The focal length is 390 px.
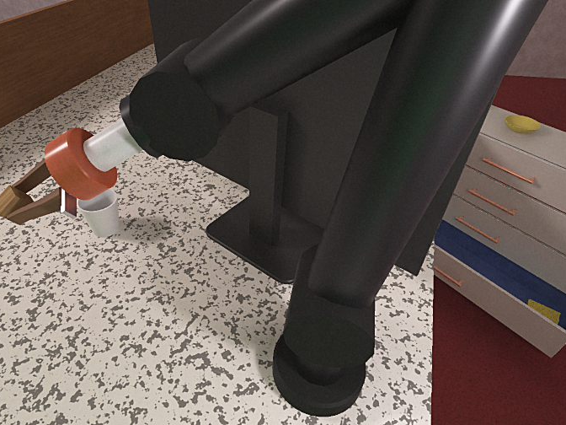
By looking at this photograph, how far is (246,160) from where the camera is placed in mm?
701

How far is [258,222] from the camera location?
728mm

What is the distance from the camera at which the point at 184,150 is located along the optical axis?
0.406 metres

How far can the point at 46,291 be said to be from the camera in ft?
2.098

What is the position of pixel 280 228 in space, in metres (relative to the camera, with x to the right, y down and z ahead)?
(-0.006, 0.033, 0.783)

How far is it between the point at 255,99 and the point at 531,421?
1.458 meters

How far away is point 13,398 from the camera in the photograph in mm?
503

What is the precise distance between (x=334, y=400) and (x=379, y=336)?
0.152 meters

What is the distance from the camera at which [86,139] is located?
0.444 m

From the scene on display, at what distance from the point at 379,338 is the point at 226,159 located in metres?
0.411

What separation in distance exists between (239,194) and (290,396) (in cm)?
47.4

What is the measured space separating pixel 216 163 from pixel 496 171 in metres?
1.052

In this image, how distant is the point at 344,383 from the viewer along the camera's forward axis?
524 mm

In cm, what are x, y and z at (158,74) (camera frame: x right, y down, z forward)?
(-11.7, -13.0, 35.6)

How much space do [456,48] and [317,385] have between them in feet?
1.421

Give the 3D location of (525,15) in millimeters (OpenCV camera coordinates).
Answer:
(133, -109, 226)

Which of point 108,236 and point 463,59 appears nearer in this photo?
point 463,59

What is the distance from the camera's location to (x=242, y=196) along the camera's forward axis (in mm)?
871

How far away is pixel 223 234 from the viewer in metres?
0.760
